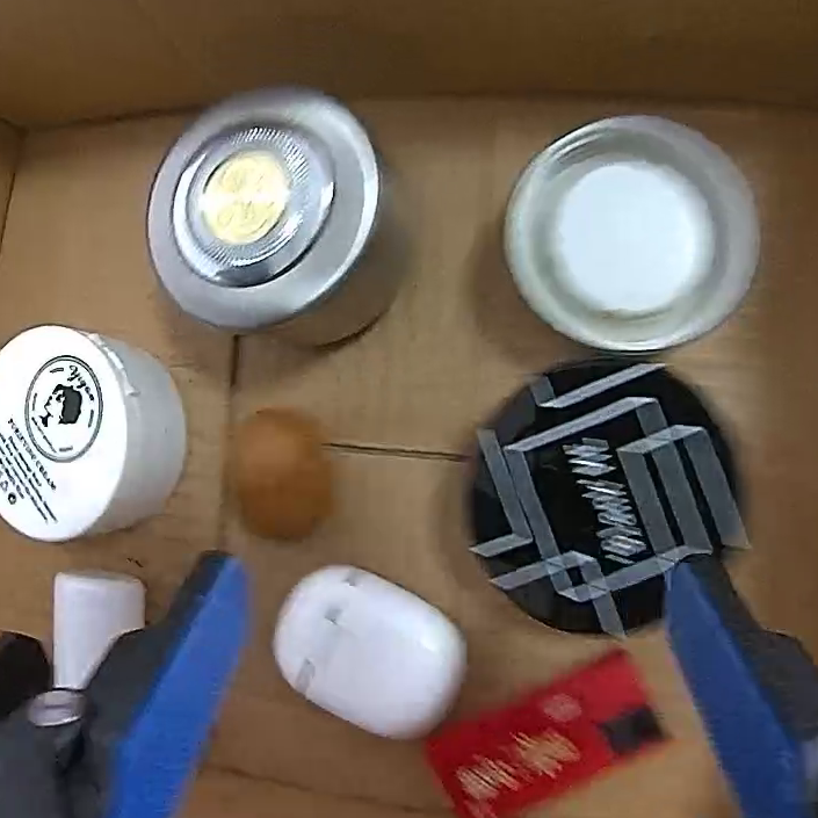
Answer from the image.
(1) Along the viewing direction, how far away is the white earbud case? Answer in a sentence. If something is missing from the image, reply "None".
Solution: I'd estimate 18.9 cm.
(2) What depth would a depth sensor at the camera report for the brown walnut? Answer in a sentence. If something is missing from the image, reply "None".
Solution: It's roughly 20.2 cm from the lens.
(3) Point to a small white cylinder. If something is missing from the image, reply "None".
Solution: (95, 622)
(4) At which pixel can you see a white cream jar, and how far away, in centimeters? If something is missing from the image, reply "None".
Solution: (73, 448), 18.4 cm
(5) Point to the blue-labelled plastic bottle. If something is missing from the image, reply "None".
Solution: None
